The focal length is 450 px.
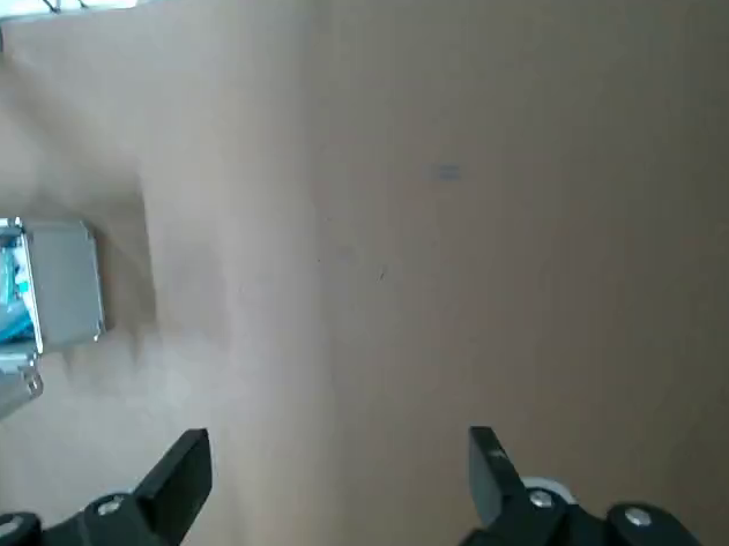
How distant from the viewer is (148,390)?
0.629 m

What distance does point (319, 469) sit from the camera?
0.616 metres

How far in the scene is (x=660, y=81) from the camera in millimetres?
528

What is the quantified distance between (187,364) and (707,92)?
2.431ft

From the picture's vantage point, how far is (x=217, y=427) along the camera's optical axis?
62.5 cm

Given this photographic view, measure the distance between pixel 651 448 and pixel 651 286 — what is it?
21.1 cm

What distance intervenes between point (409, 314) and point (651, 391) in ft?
1.059

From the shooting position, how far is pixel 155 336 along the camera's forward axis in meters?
0.620

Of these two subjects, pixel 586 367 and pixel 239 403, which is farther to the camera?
pixel 239 403

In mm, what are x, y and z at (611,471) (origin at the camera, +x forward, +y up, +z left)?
(577, -261, -324)

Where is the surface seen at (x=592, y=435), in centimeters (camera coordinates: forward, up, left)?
(57.5, -21.2, -29.7)

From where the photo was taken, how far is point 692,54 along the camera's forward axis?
1.712 feet

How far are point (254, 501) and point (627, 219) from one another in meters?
0.625

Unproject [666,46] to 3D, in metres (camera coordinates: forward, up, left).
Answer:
(0.524, 0.268, -0.356)

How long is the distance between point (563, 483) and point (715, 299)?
302 mm

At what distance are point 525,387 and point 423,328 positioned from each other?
153mm

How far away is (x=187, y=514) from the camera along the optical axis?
0.122 m

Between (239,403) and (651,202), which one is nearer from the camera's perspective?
(651,202)

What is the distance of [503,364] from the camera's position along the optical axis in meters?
0.578

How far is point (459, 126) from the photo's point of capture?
55.5cm

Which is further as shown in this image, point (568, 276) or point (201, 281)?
point (201, 281)
